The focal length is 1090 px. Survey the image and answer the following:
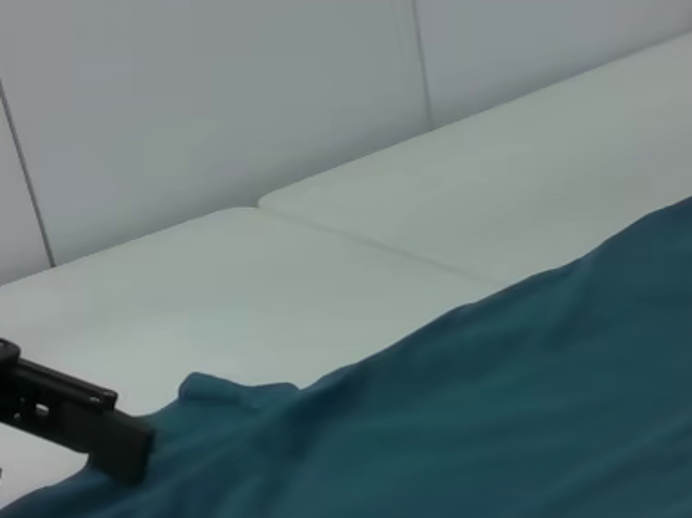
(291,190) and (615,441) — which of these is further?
(291,190)

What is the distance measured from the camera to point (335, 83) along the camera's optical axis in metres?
1.008

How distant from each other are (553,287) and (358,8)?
0.460m

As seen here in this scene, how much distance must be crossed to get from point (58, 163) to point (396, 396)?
1.501 feet

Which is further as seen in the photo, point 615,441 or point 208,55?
point 208,55

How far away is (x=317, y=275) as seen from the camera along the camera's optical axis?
742mm

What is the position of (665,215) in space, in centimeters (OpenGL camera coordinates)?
(20.5, 2.8, -71.3)

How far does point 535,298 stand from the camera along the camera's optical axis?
0.615 m

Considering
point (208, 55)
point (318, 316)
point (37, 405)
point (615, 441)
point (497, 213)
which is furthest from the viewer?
point (208, 55)

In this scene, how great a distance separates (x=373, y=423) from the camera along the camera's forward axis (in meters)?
0.526

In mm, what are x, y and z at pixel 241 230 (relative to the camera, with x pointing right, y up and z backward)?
(-84, 23, -873)

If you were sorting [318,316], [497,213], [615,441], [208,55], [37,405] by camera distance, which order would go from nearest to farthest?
1. [37,405]
2. [615,441]
3. [318,316]
4. [497,213]
5. [208,55]

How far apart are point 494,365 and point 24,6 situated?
0.505m

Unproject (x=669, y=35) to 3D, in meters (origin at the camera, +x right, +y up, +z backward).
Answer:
(0.347, 0.241, -1.196)

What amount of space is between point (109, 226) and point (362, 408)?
0.451 meters

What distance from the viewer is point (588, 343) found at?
22.19 inches

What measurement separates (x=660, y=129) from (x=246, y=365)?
453mm

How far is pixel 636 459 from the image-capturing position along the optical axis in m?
0.459

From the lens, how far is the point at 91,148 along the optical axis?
0.906m

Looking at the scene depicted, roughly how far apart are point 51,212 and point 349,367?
1.355ft

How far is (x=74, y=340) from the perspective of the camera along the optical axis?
0.714m

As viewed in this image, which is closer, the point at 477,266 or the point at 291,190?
the point at 477,266

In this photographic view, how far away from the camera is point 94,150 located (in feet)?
2.979
